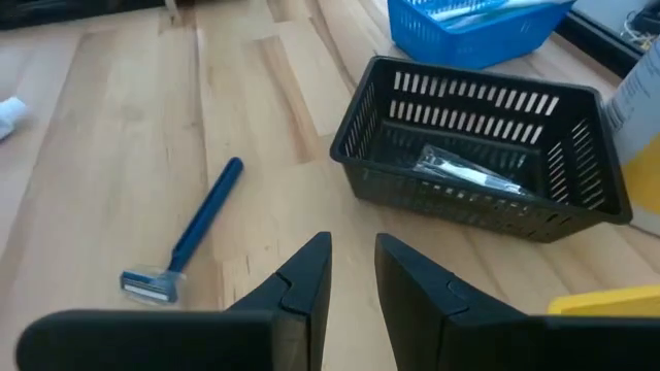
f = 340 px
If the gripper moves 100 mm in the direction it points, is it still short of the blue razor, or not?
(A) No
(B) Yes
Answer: A
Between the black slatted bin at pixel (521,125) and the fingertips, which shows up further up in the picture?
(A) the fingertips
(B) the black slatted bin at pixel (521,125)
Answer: B
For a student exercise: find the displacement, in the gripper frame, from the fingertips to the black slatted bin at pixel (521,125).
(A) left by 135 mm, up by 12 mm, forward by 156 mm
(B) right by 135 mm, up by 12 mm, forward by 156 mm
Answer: B
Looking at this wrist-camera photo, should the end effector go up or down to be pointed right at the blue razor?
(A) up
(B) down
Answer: B
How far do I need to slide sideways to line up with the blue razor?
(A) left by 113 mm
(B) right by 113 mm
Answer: A
